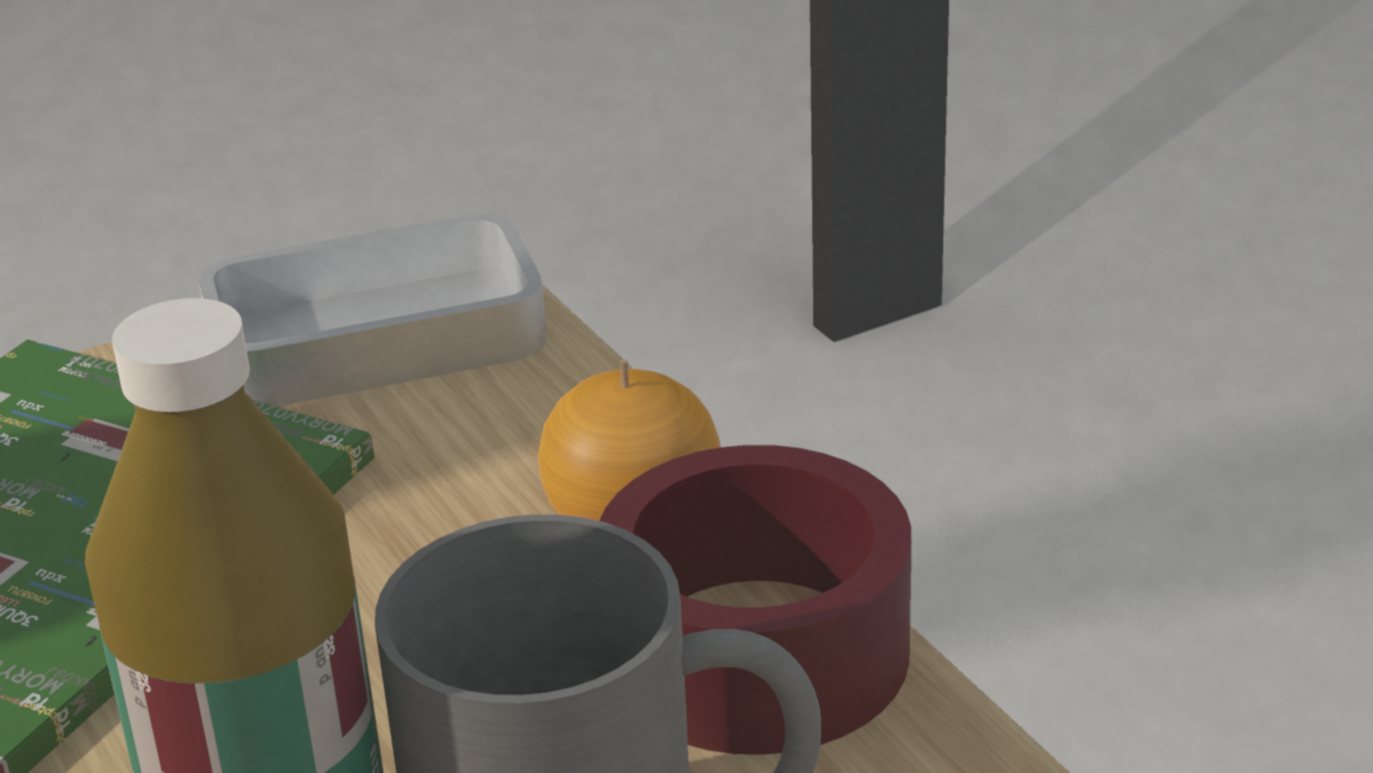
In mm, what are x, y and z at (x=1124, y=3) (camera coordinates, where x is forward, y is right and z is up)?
(3182, 626, 548)

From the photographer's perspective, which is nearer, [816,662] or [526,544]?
[526,544]

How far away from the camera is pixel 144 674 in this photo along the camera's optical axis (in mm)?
541

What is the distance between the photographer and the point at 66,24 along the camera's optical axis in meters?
3.275

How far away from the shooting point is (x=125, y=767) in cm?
69.0

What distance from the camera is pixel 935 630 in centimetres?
199.9

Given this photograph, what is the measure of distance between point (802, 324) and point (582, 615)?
1843 mm

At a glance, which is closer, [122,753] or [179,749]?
[179,749]

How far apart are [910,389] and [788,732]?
1.749 m

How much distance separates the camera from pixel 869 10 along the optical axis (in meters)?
2.238

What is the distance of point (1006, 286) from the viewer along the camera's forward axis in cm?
251.3

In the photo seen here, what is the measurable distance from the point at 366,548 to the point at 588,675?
0.165 metres

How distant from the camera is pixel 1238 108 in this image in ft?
9.442

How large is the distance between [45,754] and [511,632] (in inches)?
6.63

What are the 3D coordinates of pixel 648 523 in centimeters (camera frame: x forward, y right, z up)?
(71.9, -1.2, -4.4)

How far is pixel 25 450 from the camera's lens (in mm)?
823

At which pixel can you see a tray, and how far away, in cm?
(381,291), 93.0 cm

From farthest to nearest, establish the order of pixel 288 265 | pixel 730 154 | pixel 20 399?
pixel 730 154
pixel 288 265
pixel 20 399
